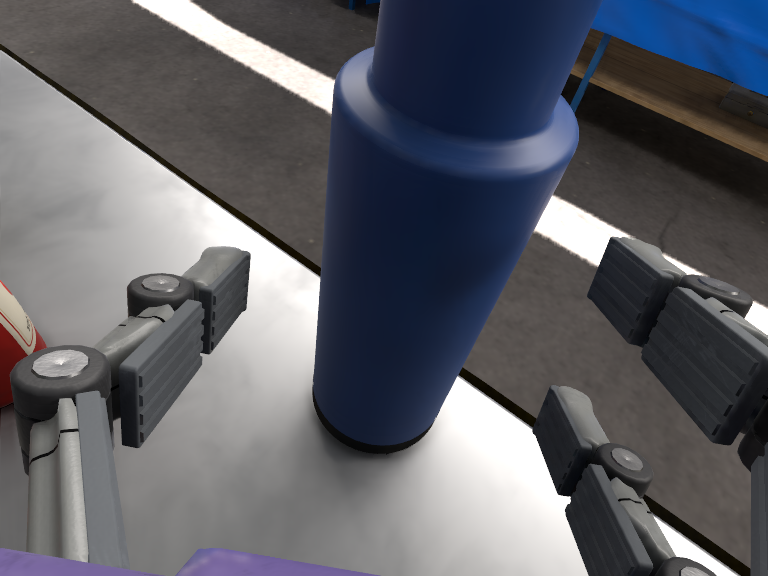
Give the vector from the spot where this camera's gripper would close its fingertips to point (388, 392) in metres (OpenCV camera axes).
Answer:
(-0.006, 0.034, 0.066)

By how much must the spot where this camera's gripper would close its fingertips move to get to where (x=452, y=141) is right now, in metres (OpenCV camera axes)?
(0.010, -0.050, -0.020)

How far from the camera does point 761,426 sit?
0.086 meters

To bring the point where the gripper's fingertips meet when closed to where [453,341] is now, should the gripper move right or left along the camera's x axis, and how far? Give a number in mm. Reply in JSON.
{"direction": "right", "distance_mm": 19}

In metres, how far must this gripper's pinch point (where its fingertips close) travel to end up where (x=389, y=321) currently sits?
0.029

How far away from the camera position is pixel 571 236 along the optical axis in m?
1.830

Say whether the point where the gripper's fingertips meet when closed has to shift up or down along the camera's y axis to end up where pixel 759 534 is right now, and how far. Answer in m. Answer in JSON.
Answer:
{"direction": "down", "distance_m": 0.022}

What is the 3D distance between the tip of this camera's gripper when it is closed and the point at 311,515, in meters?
0.150

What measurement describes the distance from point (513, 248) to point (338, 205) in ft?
0.190

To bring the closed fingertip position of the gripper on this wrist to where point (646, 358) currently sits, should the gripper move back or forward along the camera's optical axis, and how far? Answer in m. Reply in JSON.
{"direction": "back", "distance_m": 0.032}

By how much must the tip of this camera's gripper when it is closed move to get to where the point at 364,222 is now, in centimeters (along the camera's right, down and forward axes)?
(-1.4, -3.2, 0.1)

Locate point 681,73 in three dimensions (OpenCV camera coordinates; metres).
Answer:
(1.426, -1.028, 2.320)

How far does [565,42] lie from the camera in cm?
11.3

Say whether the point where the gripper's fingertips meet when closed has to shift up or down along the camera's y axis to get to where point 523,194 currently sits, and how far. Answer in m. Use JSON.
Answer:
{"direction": "up", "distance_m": 0.037}

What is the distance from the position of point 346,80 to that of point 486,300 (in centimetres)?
8.7

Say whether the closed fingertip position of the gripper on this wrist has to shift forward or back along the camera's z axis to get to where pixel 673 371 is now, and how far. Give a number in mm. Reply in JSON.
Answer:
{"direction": "back", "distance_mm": 41}

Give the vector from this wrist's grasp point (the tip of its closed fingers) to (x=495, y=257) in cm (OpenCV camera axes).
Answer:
(2.7, -2.1, 0.6)

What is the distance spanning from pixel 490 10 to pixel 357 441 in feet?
0.695

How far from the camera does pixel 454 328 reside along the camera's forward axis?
179 mm

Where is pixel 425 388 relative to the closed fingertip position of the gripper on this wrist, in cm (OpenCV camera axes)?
(1.0, 3.3, 6.7)
